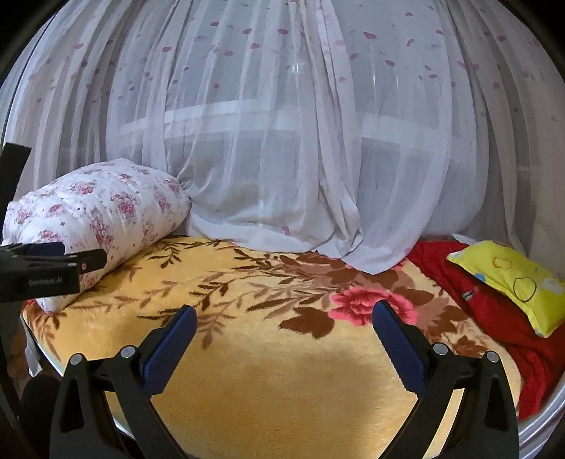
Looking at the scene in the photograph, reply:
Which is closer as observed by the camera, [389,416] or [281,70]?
[389,416]

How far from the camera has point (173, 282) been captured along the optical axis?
46.0 centimetres

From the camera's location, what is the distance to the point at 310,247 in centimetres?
70.2

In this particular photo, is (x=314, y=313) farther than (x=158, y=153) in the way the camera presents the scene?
No

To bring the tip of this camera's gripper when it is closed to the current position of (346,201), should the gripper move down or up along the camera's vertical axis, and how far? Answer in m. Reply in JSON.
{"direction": "up", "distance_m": 0.161}

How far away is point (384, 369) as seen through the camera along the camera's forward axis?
0.249 m

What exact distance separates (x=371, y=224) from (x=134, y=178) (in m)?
0.777

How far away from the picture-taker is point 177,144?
689 millimetres

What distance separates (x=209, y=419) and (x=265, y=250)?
22.15 inches

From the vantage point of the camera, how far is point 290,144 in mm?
630

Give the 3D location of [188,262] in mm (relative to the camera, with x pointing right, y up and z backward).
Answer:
(-284, -50, -596)

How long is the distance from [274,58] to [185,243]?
28.81 inches

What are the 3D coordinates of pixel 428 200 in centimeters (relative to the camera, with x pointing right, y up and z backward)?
(42.7, 13.2, -53.0)

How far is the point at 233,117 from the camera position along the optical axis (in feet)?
2.047

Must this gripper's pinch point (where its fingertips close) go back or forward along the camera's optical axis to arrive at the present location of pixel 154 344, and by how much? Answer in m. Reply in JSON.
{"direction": "back", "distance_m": 0.058}

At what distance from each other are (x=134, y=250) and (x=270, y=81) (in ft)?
2.232

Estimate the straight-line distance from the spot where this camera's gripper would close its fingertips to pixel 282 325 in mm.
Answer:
276

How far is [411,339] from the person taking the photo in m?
0.073

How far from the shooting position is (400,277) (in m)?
0.562

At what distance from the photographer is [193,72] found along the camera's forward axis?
57.5 cm

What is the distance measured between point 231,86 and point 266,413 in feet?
2.776

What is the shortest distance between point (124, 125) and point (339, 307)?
109.0cm

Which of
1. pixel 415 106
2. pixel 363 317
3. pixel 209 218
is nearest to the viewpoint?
pixel 363 317

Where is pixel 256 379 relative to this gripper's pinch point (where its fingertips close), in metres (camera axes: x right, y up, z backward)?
(-0.035, -0.129, -0.100)

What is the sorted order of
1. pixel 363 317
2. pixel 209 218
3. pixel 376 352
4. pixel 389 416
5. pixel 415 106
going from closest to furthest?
pixel 389 416 → pixel 376 352 → pixel 363 317 → pixel 415 106 → pixel 209 218

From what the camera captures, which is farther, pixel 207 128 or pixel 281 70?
pixel 207 128

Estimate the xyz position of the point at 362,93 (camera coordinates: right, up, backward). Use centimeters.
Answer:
(25.1, 48.8, -53.7)
